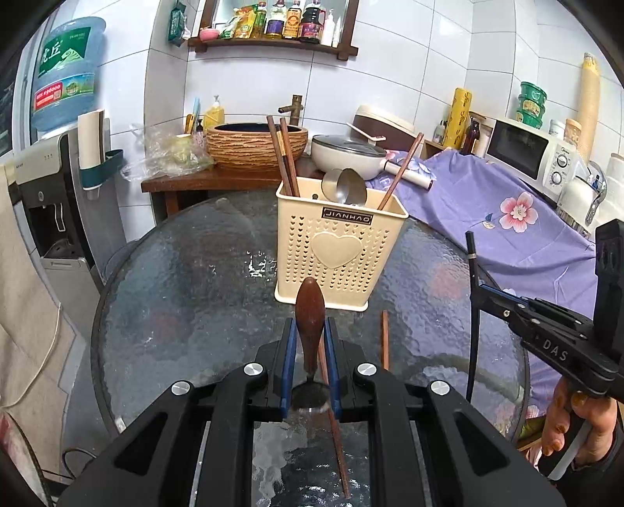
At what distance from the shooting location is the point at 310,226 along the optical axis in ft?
0.830

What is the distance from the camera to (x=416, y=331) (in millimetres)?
313

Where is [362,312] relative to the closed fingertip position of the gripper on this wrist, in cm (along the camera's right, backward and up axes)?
(7.2, -20.1, -3.7)

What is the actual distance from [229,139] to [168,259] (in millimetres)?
482

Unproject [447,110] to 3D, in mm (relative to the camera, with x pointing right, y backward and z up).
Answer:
(787, -1015, 875)

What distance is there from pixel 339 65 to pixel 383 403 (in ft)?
4.124

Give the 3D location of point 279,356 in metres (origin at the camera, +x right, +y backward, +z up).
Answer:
(-0.013, -0.091, -0.038)

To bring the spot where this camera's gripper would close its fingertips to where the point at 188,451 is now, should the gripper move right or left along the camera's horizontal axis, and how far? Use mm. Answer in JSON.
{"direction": "left", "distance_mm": 36}

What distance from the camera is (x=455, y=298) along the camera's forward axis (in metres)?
0.382

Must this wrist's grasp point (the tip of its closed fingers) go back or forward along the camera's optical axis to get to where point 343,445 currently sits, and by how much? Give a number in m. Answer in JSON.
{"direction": "forward", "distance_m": 0.050}

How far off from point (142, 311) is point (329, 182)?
0.309m

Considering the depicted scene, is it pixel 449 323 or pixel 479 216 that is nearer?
pixel 449 323

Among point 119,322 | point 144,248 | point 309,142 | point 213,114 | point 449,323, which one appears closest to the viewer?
point 119,322

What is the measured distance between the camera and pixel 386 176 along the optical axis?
2.635 feet

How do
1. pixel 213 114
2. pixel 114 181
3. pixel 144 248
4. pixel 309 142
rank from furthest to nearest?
pixel 309 142
pixel 213 114
pixel 114 181
pixel 144 248

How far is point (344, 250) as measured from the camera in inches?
10.60

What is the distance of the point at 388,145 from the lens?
35.44 inches

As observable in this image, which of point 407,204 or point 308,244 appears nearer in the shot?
point 308,244

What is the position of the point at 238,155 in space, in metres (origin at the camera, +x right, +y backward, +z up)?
(-0.238, -0.696, 0.346)

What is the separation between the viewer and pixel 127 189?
67.8 centimetres

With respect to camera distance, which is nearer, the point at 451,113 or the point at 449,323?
the point at 449,323

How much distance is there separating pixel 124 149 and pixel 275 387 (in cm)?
93.7

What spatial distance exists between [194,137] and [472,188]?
117.8 cm

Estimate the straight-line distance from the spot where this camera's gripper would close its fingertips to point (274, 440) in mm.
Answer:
149

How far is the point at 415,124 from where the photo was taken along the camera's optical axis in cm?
106.8

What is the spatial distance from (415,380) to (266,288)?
0.798 ft

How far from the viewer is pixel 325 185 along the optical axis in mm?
289
